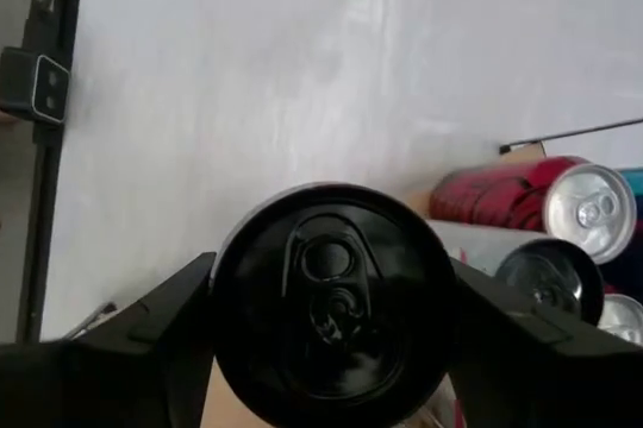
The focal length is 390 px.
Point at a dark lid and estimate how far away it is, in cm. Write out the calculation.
Location: (334, 293)
Edges: (214, 305), (456, 305)
Apparent span = 456 − 214 = 242 px
Actual span ≈ 5.7 cm
Distance = focal length × actual span / apparent span = 390 × 5.7 / 242 = 9.2 cm
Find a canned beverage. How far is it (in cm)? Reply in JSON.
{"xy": [561, 196], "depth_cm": 20.8}
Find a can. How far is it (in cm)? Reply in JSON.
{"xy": [535, 262], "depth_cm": 17.2}
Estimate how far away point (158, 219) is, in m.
0.34
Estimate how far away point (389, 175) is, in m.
0.37
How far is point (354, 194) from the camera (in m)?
0.09
